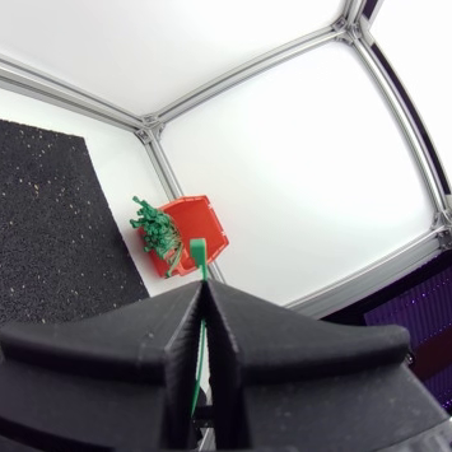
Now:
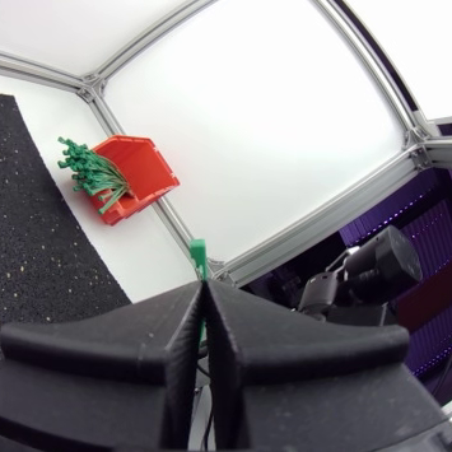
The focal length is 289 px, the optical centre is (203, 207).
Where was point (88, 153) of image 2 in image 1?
[159, 214]
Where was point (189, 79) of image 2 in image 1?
[246, 139]
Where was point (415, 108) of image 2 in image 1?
[448, 192]
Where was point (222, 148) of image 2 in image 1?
[269, 210]
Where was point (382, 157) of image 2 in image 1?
[412, 233]
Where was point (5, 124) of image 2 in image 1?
[77, 170]
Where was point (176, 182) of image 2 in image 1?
[225, 241]
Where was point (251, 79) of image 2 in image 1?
[305, 148]
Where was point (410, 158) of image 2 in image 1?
[436, 238]
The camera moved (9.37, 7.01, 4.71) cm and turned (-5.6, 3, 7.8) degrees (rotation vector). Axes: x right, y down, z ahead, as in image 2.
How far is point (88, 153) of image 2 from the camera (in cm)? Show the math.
Same point in image 1: (159, 214)
Lens distortion: too large to triangulate
Estimated depth ≈ 47.4 cm
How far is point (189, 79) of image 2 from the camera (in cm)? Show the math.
Same point in image 1: (246, 139)
Lens distortion: too large to triangulate
Estimated depth ≈ 77.5 cm
